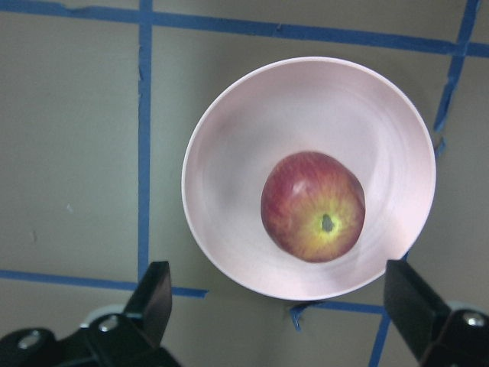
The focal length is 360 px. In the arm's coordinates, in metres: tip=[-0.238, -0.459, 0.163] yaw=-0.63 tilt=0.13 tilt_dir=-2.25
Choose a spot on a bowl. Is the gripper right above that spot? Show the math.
Bowl: pixel (330, 106)
Spot straight below the gripper: (271, 195)
Error right in the image ≈ 0.046 m
Error up in the image ≈ 0.054 m
Image right, in the arm's axes = (cos(yaw), sin(yaw)) = (cos(-0.63), sin(-0.63)) = (0.808, -0.589)
Image up, in the arm's axes = (-sin(yaw), cos(yaw)) = (0.589, 0.808)
Move = error right × image right + error up × image up = 0.046 × (0.808, -0.589) + 0.054 × (0.589, 0.808) = (0.069, 0.017) m
Target = tip + move = (-0.238, -0.459) + (0.069, 0.017) = (-0.169, -0.442) m
Distance to move = √(0.069² + 0.017²) = 0.071 m
Lined up (within 0.02 m)? 0.071 ≥ 0.02, so no
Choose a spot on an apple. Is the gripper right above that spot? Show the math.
Apple: pixel (313, 198)
Spot straight below the gripper: (271, 195)
Error right in the image ≈ 0.026 m
Error up in the image ≈ 0.003 m
Image right, in the arm's axes = (cos(yaw), sin(yaw)) = (cos(-0.63), sin(-0.63)) = (0.808, -0.589)
Image up, in the arm's axes = (-sin(yaw), cos(yaw)) = (0.589, 0.808)
Move = error right × image right + error up × image up = 0.026 × (0.808, -0.589) + 0.003 × (0.589, 0.808) = (0.023, -0.013) m
Target = tip + move = (-0.238, -0.459) + (0.023, -0.013) = (-0.215, -0.472) m
Distance to move = √(0.023² + (-0.013)²) = 0.026 m
Lined up (within 0.02 m)? 0.026 ≥ 0.02, so no
